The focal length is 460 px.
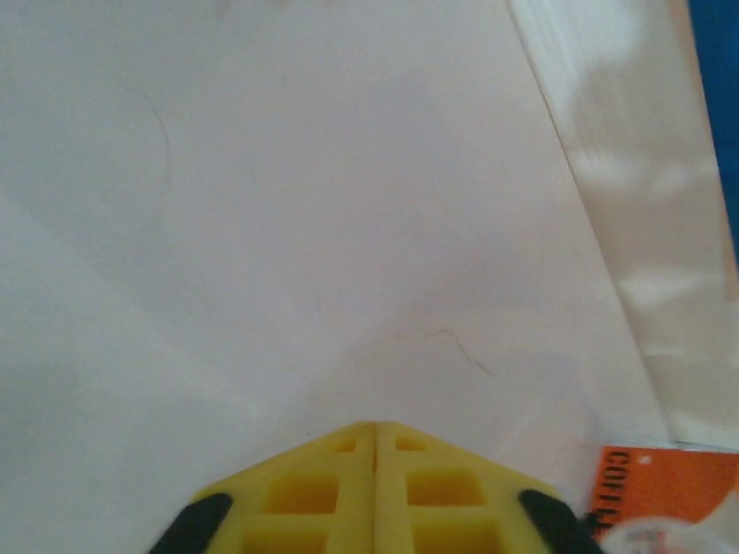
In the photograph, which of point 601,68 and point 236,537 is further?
point 601,68

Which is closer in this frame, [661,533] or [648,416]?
[661,533]

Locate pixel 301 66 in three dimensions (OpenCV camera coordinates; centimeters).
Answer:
(-3.5, -10.8, 23.2)

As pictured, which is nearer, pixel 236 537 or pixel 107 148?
pixel 236 537

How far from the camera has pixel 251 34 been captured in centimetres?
21.1

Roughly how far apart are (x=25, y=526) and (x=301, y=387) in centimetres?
10.9

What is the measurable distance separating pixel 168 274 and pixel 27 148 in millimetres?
60

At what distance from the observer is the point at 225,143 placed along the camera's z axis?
19.7cm

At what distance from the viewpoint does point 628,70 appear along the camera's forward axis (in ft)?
1.386

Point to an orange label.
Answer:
(664, 485)

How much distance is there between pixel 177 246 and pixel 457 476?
0.479 ft

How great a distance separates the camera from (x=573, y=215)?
1.668 feet

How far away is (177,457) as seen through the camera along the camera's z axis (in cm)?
17.1

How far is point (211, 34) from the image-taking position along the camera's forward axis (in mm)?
196

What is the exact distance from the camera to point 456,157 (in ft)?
1.102

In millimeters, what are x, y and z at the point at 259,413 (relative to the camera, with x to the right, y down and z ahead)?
(-48, 60, 198)

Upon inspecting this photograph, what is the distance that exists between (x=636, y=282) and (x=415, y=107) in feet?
1.499

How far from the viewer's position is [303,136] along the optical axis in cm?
22.9
